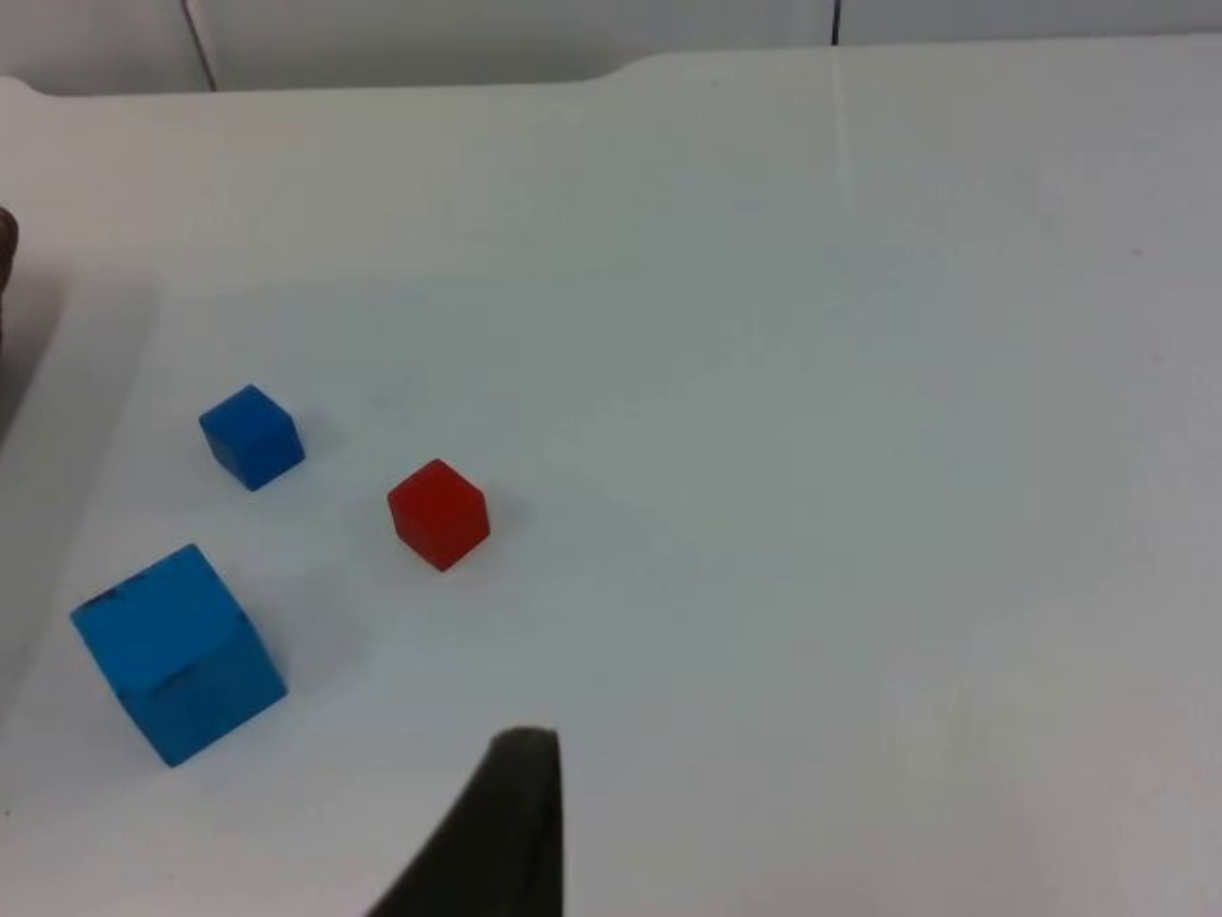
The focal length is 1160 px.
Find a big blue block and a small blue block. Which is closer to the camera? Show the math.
Big blue block: pixel (180, 654), depth ≈ 40.6 cm
Small blue block: pixel (251, 436), depth ≈ 49.9 cm
Compare the depths: 40.6 < 49.9
Closer to the camera: big blue block
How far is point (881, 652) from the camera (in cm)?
44.4
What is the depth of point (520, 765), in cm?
10.3
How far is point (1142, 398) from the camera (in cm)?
51.9
